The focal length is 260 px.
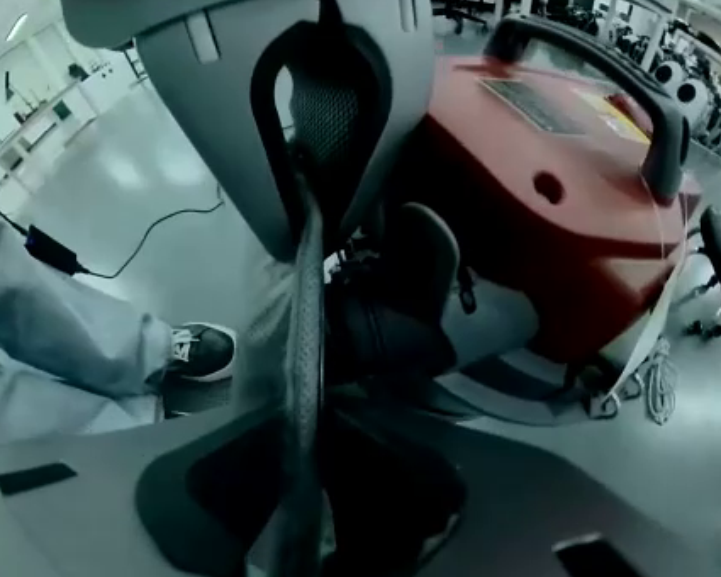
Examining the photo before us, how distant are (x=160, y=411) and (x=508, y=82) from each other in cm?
58.6

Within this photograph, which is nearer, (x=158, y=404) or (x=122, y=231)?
(x=158, y=404)

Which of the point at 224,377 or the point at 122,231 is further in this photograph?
the point at 122,231

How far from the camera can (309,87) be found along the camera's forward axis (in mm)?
74

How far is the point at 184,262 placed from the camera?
48.6 cm

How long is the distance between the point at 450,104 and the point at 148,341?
476 mm

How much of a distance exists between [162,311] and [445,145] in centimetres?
58.2

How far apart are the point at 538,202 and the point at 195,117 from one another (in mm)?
115

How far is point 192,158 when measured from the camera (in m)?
0.619

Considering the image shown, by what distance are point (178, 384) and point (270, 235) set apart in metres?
0.478

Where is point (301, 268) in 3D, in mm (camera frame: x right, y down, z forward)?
(-21, -7, 91)

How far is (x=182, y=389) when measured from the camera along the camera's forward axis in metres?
0.390

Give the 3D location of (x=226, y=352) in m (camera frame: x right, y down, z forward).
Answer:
(-0.217, 0.110, 0.381)

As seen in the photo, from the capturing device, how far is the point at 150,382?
1.081 ft

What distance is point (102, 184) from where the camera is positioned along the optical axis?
59.7 cm

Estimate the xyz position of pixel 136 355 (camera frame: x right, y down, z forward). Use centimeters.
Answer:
(-33.9, 11.5, 30.0)

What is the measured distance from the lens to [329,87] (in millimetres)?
73

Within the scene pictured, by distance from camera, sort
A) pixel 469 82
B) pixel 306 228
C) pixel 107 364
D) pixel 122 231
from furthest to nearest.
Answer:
pixel 122 231 > pixel 107 364 > pixel 469 82 > pixel 306 228

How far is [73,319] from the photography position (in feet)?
0.726

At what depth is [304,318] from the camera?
10.0 cm

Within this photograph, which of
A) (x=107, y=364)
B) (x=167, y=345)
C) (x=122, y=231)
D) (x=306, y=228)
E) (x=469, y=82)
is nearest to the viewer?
(x=306, y=228)

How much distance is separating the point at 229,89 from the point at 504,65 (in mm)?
205

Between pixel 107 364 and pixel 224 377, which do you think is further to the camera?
pixel 224 377
